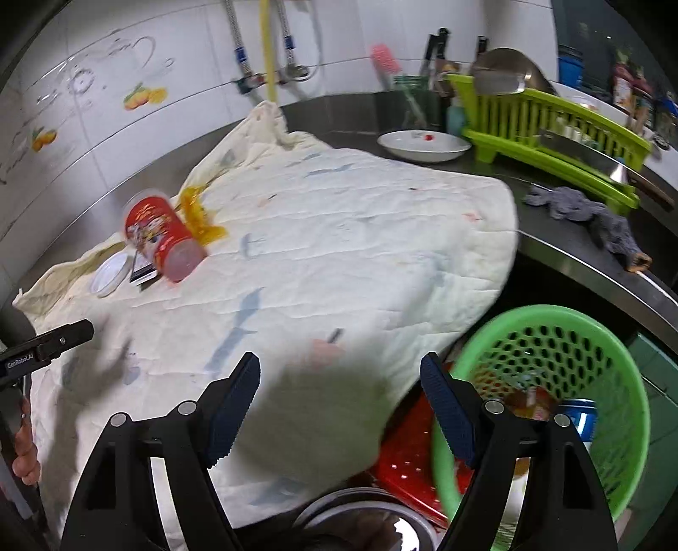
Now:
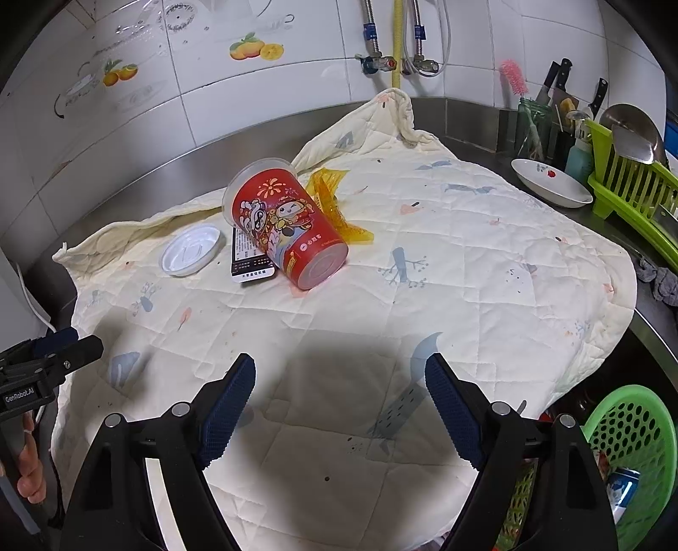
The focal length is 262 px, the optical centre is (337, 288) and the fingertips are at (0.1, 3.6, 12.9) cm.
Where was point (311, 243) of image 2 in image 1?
[167, 243]
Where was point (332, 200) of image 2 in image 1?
[196, 209]
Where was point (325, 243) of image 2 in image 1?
[175, 241]
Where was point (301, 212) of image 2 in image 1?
[163, 223]
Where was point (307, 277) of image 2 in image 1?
[172, 270]
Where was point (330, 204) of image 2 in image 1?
[191, 213]
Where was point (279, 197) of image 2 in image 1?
[149, 216]
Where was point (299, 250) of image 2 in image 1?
[160, 250]
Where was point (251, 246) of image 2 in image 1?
[144, 259]
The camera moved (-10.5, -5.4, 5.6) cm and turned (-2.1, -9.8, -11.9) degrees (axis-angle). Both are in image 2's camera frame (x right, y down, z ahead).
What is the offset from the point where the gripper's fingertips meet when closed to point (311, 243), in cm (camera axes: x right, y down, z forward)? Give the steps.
Same point in image 1: (167, 243)
Lens distortion: too large to triangulate
Depth ≈ 20.2 cm
Right of the camera = (x - centre x) · depth / focal length = (311 - 337) · 20.2 / 262 = -2.0 cm
Down from the camera = (y - centre y) · depth / focal length = (243 - 288) · 20.2 / 262 = -3.5 cm
Offset = (right, down, depth) - fingertips = (-2.0, -3.5, 20.2) - (0.1, 3.6, 12.9) = (-2.1, -7.1, 7.3) cm
Would closing now pinch that exact spot? no
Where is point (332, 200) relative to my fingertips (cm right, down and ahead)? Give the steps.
Same point in image 1: (196, 209)
Lens distortion: too large to triangulate
Depth ≈ 26.5 cm
Right of the camera ≈ -0.6 cm
Down from the camera ≈ -9.3 cm
Offset = (right, down, depth) - fingertips = (-0.6, -9.3, 26.5) - (0.1, 3.6, 12.9) = (-0.7, -12.9, 13.6) cm
Would closing now pinch that exact spot? no
